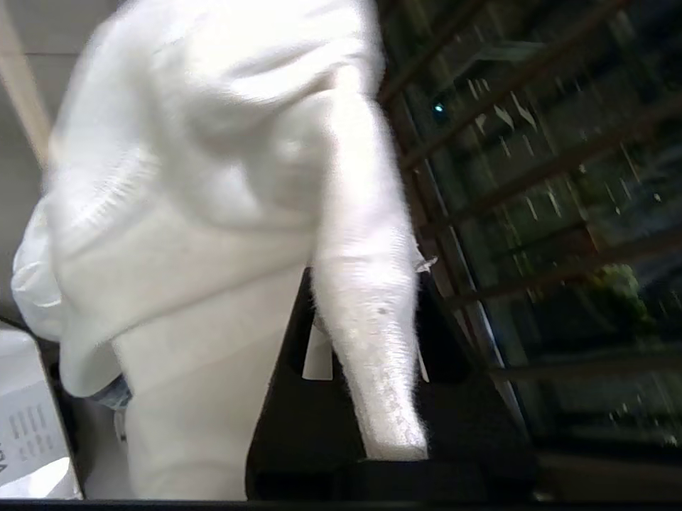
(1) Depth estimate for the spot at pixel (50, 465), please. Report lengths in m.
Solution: Somewhere near 0.537 m.
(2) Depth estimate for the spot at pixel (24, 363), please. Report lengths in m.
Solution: Somewhere near 0.562 m.
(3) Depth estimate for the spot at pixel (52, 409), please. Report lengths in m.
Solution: Somewhere near 0.558 m.
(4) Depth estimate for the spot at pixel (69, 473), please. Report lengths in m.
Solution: Somewhere near 0.545 m.
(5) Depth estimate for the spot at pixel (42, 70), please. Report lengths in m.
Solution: Somewhere near 0.928 m.
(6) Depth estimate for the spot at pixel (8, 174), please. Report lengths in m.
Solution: Somewhere near 0.830 m.
